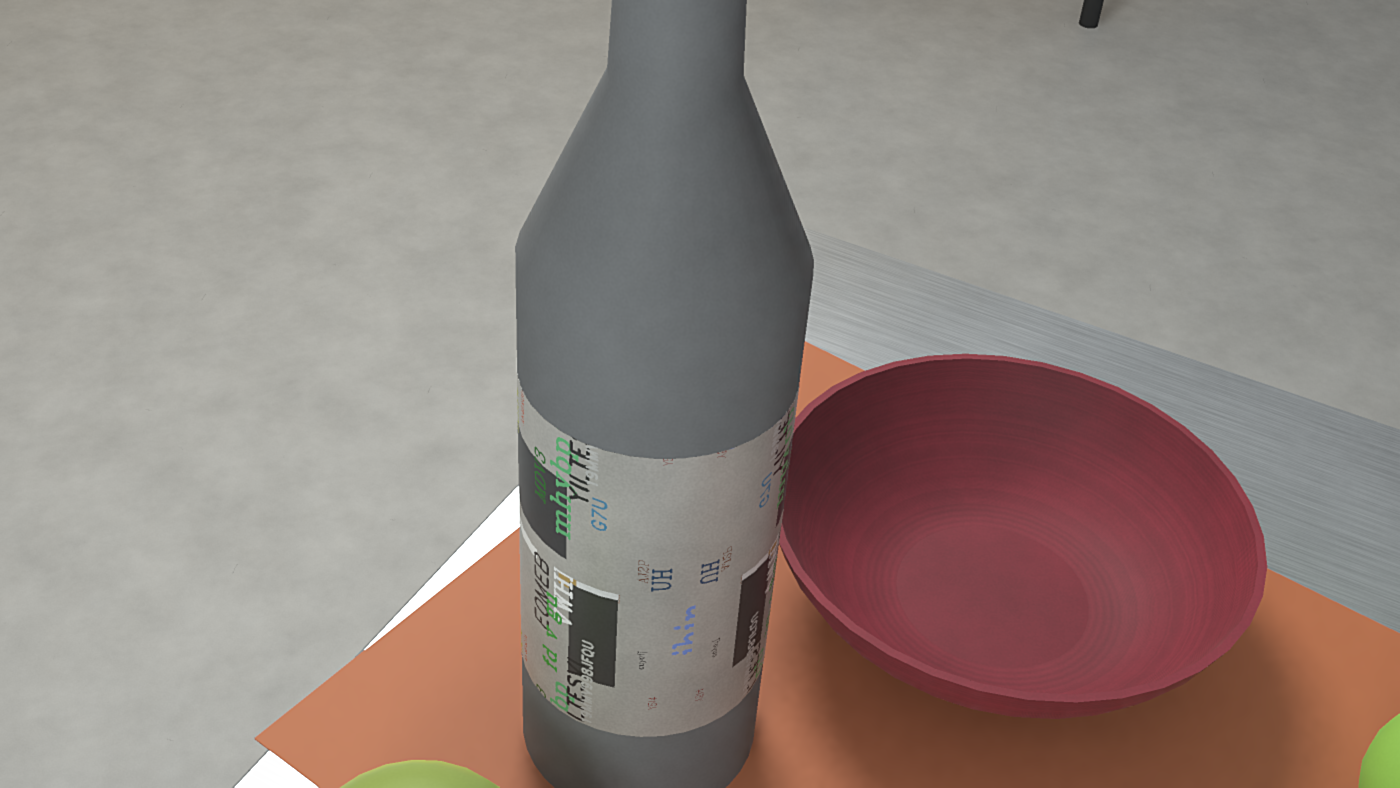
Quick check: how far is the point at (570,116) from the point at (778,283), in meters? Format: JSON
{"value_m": 1.69}
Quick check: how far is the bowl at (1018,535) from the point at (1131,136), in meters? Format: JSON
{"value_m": 1.60}
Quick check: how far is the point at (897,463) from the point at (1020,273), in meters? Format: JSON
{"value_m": 1.26}
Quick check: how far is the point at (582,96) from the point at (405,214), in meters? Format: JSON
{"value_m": 0.35}
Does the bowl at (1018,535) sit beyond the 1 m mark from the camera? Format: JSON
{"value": false}
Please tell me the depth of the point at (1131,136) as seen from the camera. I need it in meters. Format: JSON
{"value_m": 2.08}
